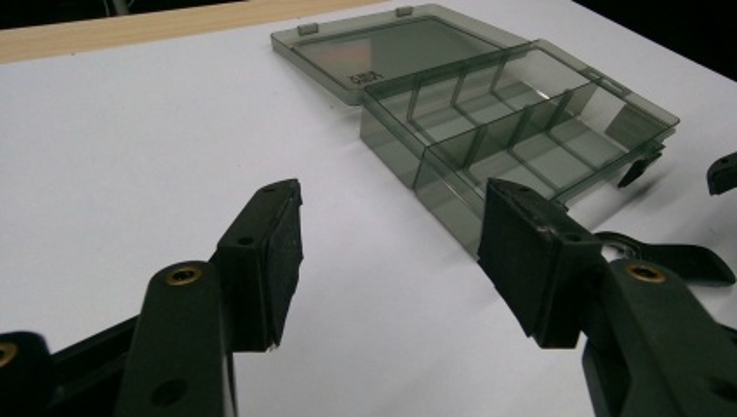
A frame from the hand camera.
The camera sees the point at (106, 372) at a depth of 6.3 cm.
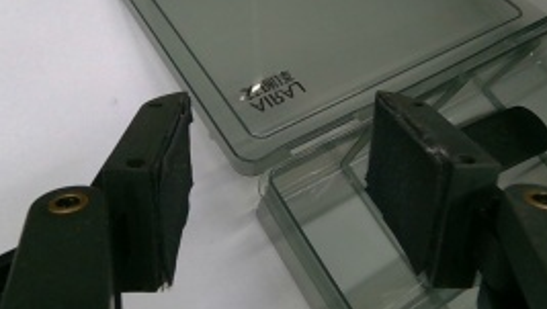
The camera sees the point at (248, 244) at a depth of 18.3 cm.
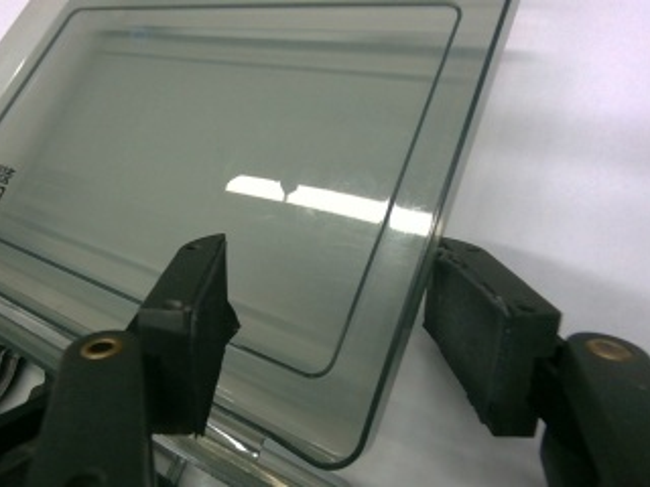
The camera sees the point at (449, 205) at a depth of 12.8 cm.
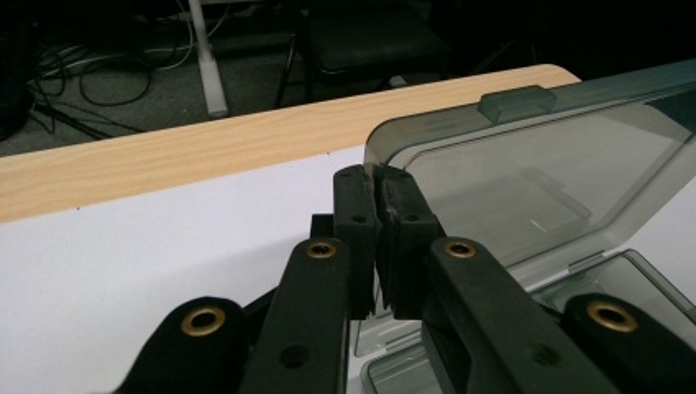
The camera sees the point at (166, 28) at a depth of 165.6 cm.
